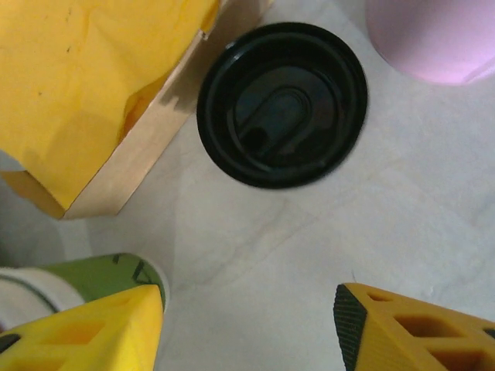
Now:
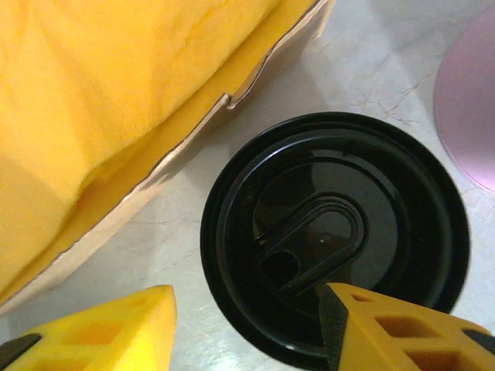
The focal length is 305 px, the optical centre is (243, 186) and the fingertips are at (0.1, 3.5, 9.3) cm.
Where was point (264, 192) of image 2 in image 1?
[241, 96]
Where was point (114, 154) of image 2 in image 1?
[143, 87]
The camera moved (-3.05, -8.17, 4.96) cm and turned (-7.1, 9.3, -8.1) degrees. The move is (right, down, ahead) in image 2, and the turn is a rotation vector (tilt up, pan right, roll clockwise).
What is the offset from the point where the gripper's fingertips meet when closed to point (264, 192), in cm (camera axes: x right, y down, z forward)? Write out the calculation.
Match in image 1: (241, 96)
Lens distortion: small
With the camera's turn undone = (241, 96) rotated by (7.1, -9.3, 8.1) degrees = (206, 49)
Shift in y = 49 - 192 = -143 px
Pixels from centre = 49 - 186 = -137 px
Depth = (focal length × move down - pixels from centre × move ahead) / shift = (305 × (-8.17) - (-137) × 4.96) / (-143) = (-2491.85 - (-679.52)) / (-143) = -1812.33 / (-143) = 12.7 cm
Right of the camera = (x - centre x) × depth / focal length = (264 - 243) × 12.7 / 305 = 0.9 cm
Down from the camera = (y - centre y) × depth / focal length = (192 - 186) × 12.7 / 305 = 0.2 cm
Offset = (right, down, depth) - fingertips = (0.9, 0.2, 12.7) - (0.1, 3.5, 9.3) = (0.8, -3.3, 3.4) cm
Between the fingers? no
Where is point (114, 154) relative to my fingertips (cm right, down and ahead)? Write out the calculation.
Match in image 1: (143, 87)
Lens distortion: small
With the camera's turn undone = (143, 87) rotated by (7.1, -9.3, 8.1) degrees = (97, 16)
Shift in y = 16 - 154 = -138 px
Pixels from centre = 16 - 186 = -170 px
Depth = (focal length × move down - pixels from centre × move ahead) / shift = (305 × (-8.17) - (-170) × 4.96) / (-138) = (-2491.85 - (-843.2)) / (-138) = -1648.65 / (-138) = 11.9 cm
Right of the camera = (x - centre x) × depth / focal length = (114 - 243) × 11.9 / 305 = -5.0 cm
Down from the camera = (y - centre y) × depth / focal length = (154 - 186) × 11.9 / 305 = -1.2 cm
Offset = (right, down, depth) - fingertips = (-5.0, -1.2, 11.9) - (0.1, 3.5, 9.3) = (-5.1, -4.7, 2.6) cm
Between the fingers? no
